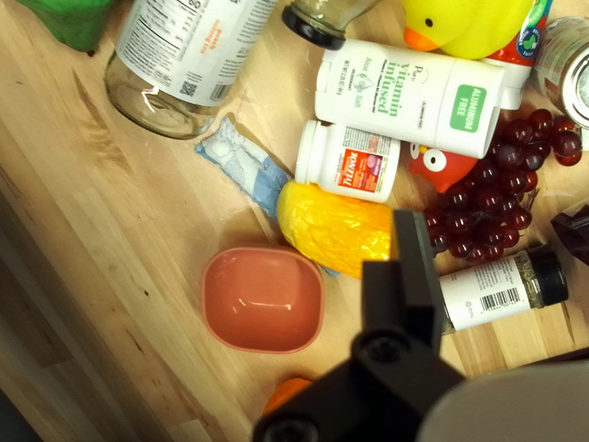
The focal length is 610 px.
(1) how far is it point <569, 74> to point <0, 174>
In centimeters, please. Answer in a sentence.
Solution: I'd say 41.2 centimetres.
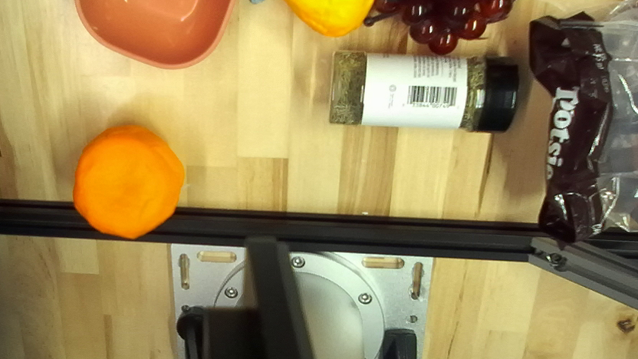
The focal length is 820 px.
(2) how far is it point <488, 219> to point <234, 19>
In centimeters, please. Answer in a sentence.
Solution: I'd say 21.7 centimetres.
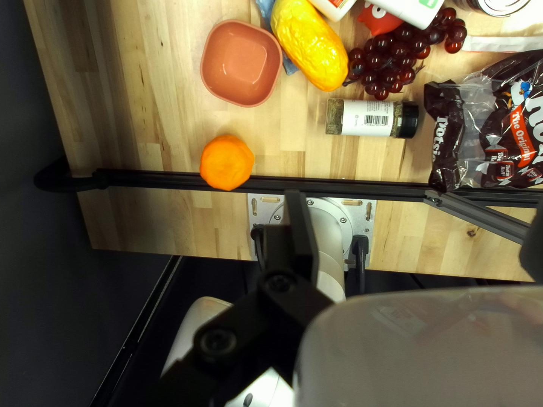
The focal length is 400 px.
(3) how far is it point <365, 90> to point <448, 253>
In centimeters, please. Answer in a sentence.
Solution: I'd say 28.2 centimetres.
